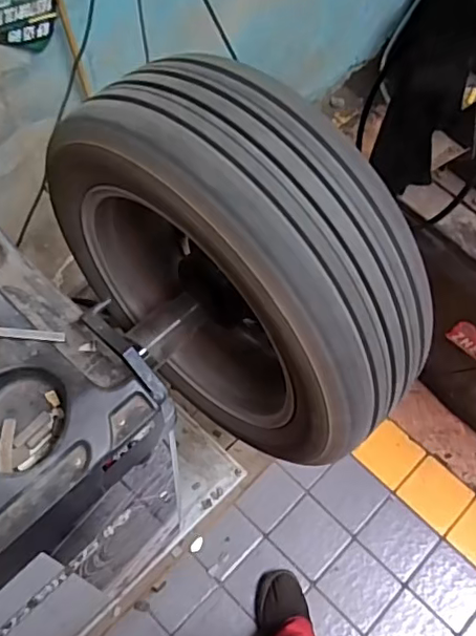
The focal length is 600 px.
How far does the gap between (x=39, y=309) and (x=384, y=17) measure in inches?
76.59

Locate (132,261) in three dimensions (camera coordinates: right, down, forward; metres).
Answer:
(-0.179, -0.094, 1.013)

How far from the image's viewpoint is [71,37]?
3.795 ft

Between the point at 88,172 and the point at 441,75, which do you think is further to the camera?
the point at 441,75

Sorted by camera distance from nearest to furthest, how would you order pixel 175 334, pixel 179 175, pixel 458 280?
pixel 179 175 < pixel 175 334 < pixel 458 280

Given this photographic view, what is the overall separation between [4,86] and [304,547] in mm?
1192

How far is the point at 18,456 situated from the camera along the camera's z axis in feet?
2.074

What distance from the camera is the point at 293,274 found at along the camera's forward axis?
628 mm

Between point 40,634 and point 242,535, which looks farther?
point 242,535

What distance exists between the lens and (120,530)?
1205mm

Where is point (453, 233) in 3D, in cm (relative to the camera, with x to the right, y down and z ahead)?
(45.1, -17.6, 126.7)

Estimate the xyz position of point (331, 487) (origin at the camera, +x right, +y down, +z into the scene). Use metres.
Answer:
(0.238, 0.429, 1.492)

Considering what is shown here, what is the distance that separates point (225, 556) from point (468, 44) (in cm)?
115.3

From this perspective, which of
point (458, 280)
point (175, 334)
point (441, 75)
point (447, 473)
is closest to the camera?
point (175, 334)

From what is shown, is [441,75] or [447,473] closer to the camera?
[441,75]

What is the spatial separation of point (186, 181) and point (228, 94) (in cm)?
12.6

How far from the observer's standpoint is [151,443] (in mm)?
680

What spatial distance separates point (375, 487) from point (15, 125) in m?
1.180

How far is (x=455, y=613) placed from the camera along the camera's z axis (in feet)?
4.478

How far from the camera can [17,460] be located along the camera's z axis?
630mm

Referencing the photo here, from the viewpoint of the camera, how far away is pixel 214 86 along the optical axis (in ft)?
2.275

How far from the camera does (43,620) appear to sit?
117.7 cm

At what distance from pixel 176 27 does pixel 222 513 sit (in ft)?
3.721
